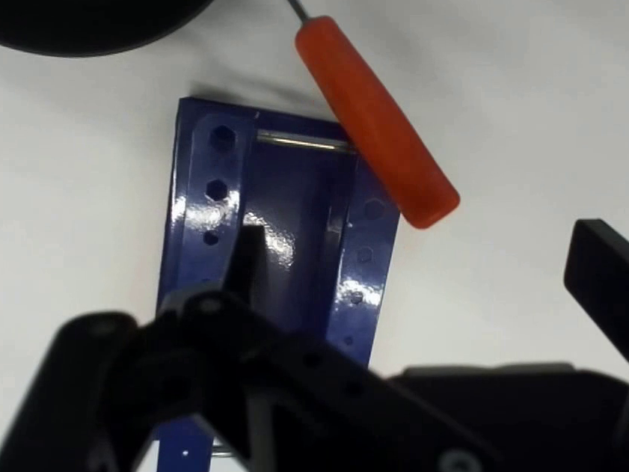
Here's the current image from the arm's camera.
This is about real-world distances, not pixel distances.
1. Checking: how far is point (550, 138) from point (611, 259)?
253mm
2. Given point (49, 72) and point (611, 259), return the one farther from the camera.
Point (49, 72)
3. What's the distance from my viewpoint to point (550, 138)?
363mm
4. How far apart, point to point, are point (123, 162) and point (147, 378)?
280mm
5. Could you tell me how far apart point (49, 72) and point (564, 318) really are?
379mm
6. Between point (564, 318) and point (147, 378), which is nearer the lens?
Point (147, 378)
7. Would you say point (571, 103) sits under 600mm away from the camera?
Yes
